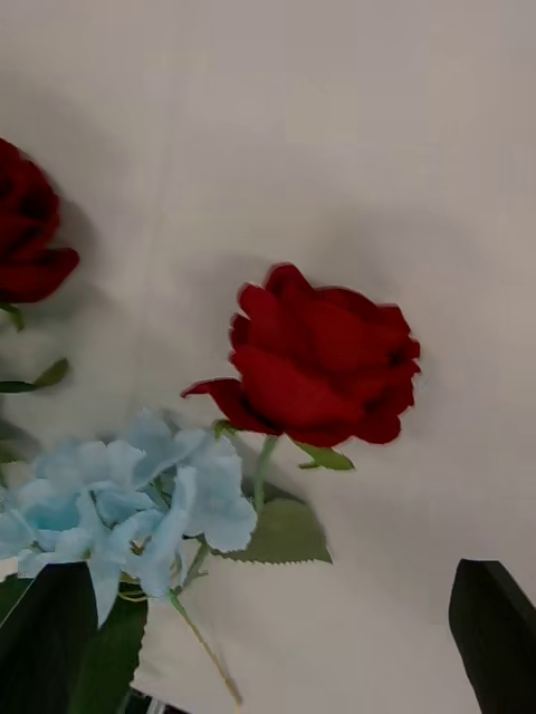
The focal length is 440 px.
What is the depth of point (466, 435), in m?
0.225
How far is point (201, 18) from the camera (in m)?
0.174
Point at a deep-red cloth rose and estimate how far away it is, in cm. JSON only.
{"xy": [28, 212], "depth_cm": 20.8}
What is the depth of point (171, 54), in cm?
18.2
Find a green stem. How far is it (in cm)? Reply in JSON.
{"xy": [268, 444], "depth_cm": 25.2}
